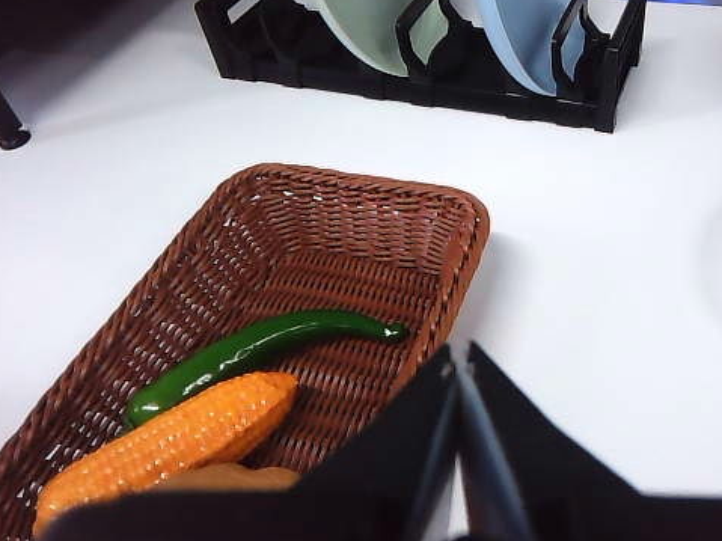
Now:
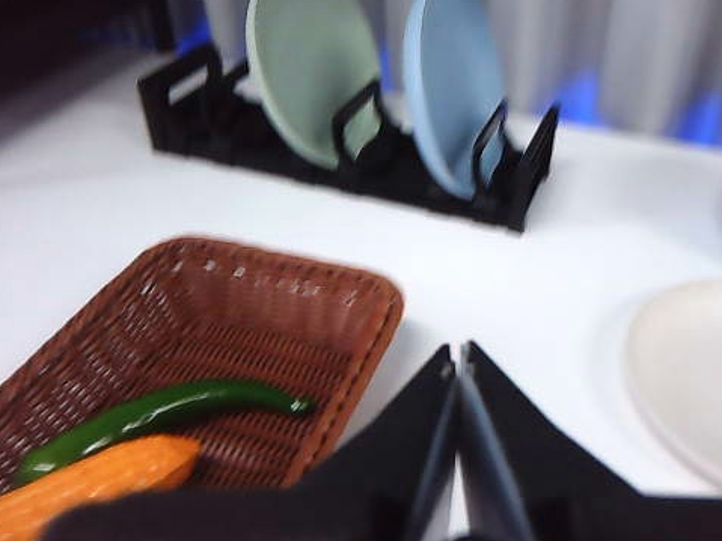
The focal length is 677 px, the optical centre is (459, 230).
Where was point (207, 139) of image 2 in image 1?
[272, 59]
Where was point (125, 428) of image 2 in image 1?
[224, 364]
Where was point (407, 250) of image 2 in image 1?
[489, 160]
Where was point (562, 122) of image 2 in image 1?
[652, 0]
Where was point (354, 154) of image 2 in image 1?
[424, 58]
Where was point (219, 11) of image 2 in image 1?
out of view
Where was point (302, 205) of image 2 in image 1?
[375, 121]
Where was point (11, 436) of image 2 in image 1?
[115, 379]
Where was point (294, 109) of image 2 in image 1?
[354, 14]
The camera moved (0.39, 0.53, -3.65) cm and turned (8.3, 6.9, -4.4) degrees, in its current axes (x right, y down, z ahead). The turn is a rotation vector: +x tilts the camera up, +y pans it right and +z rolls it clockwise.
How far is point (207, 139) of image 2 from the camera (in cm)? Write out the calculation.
Match in image 1: (272, 59)
Lens distortion: small
With the camera's turn undone = (272, 59) rotated by (-8.3, -6.9, 4.4) degrees = (198, 139)
Shift in x = 198 - 207 = -9 px, too small to triangulate
Estimated depth ≈ 70.5 cm
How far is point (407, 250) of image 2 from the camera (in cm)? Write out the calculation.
Match in image 1: (489, 160)
Lens distortion: small
With the camera's turn undone = (489, 160) rotated by (-8.3, -6.9, 4.4) degrees = (409, 258)
Shift in y = 258 - 250 = 8 px, too small to triangulate
Estimated depth ≈ 60.8 cm
